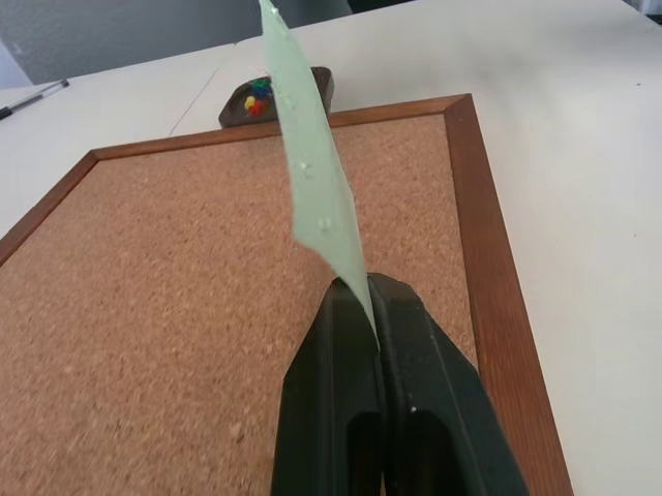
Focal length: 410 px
the surface at (x=66, y=331)–the surface at (x=379, y=208) distance: 15.4 cm
deeper of the surface at (x=457, y=158) and the surface at (x=344, y=128): the surface at (x=344, y=128)
spatial distance the surface at (x=336, y=96) to the surface at (x=344, y=128): 7.9 cm
distance between the surface at (x=457, y=158) and the surface at (x=479, y=213): 4.5 cm
depth order the surface at (x=560, y=473) vs the surface at (x=66, y=331) - farther: the surface at (x=66, y=331)
